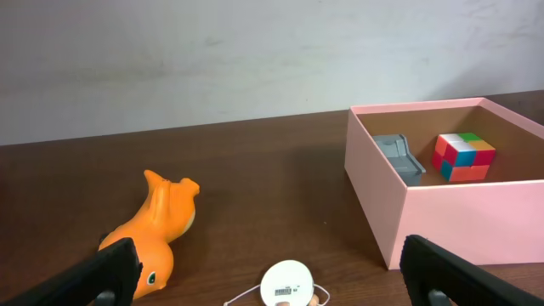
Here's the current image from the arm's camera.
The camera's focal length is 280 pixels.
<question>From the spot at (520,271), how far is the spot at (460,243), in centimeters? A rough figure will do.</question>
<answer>Best guess: 7 cm.</answer>
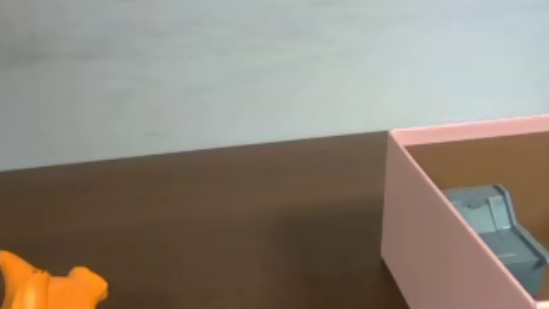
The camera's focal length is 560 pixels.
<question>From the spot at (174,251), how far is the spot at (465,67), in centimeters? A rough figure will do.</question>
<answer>Best guess: 39 cm.</answer>
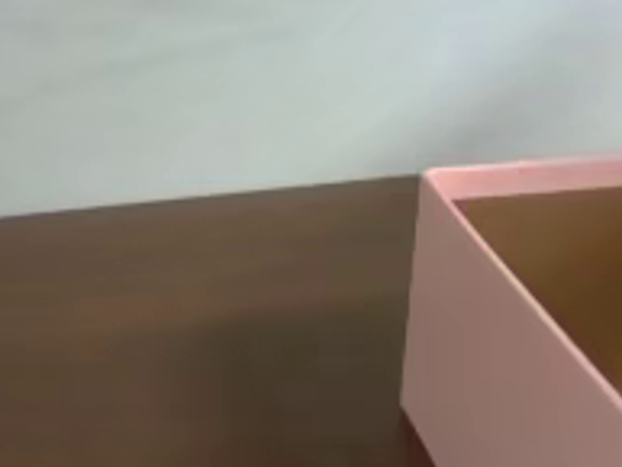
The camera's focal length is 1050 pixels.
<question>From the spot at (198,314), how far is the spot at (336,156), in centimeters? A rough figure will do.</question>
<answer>Best guess: 18 cm.</answer>
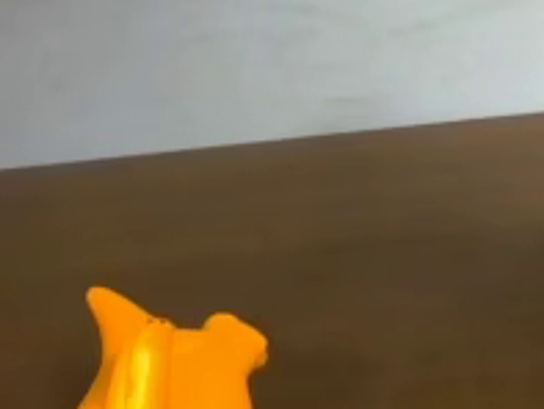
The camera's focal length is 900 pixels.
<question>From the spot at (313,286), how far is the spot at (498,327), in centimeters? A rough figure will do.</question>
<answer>Best guess: 10 cm.</answer>
